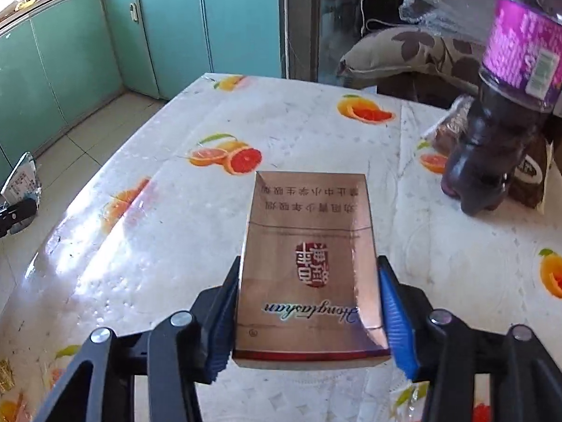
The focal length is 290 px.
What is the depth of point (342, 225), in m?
0.121
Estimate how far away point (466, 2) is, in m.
0.523
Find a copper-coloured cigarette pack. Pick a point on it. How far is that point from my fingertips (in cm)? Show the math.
Where the fingertips would meet: at (314, 268), depth ≈ 12.9 cm
Copper-coloured cigarette pack: at (308, 265), depth ≈ 10.8 cm
Ahead = object depth - fingertip depth = 10.8 - 12.9 = -2.1 cm
Right of the fingertips ≈ -0.2 cm
Down from the fingertips ≈ -0.7 cm
Total distance = sqrt(ahead^2 + right^2 + down^2) = sqrt((-2.1)^2 + (-0.2)^2 + (-0.7)^2) = 2.2 cm
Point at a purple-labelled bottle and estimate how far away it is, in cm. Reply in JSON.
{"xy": [515, 82], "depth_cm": 13.9}
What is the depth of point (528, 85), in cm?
13.4
